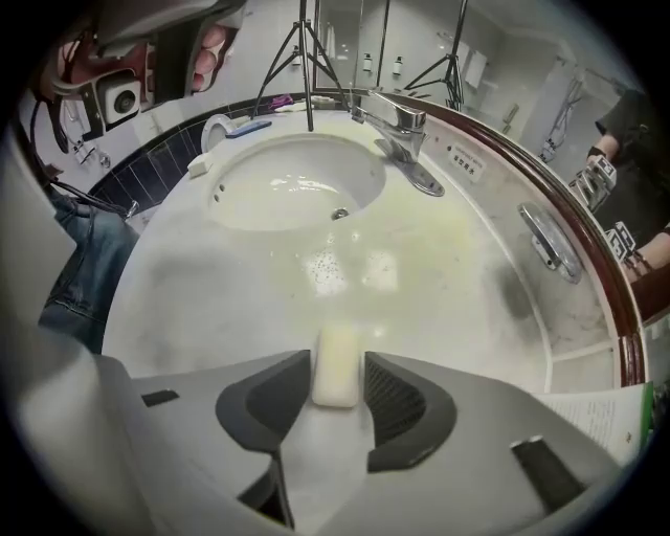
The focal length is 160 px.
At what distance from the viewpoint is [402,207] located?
0.206 metres

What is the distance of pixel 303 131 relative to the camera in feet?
1.239

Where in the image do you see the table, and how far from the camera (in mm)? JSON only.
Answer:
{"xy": [449, 282], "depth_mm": 149}

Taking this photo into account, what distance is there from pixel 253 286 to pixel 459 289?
8.22 inches

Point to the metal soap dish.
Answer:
(545,242)

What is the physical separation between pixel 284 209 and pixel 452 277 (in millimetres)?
379

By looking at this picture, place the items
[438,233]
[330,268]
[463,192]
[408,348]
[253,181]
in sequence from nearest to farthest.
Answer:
[408,348] → [330,268] → [438,233] → [463,192] → [253,181]

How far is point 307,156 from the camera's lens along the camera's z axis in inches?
15.40

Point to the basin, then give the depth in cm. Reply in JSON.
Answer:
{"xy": [293, 188], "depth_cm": 40.2}

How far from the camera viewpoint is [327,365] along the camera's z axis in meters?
0.105

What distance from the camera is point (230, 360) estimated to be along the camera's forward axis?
0.102m

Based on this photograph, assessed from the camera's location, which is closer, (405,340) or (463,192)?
(405,340)

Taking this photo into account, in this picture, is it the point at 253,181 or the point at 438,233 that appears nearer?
the point at 438,233

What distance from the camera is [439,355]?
11.2 centimetres

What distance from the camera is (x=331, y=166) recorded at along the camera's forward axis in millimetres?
401

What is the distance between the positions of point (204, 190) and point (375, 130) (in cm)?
54.1

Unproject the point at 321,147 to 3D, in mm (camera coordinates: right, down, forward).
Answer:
(-44, -349, 375)

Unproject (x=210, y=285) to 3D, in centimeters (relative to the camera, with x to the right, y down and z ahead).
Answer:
(-12.6, 1.4, 13.2)

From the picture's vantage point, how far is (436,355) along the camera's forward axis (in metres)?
0.113

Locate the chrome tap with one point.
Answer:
(400, 117)

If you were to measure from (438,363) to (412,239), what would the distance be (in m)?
0.135
